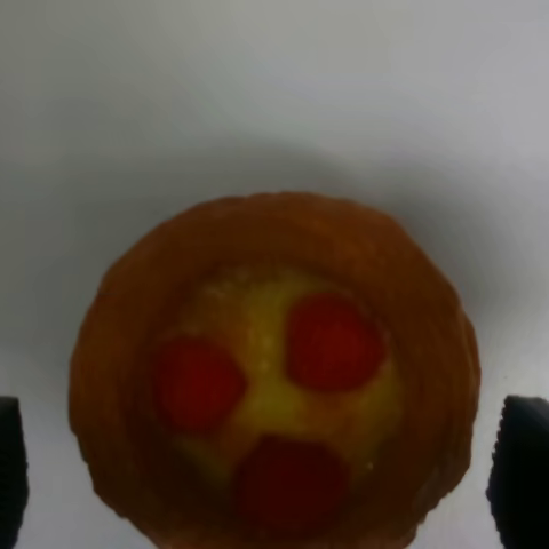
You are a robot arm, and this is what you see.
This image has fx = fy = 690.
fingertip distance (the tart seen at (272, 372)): 0.015 metres
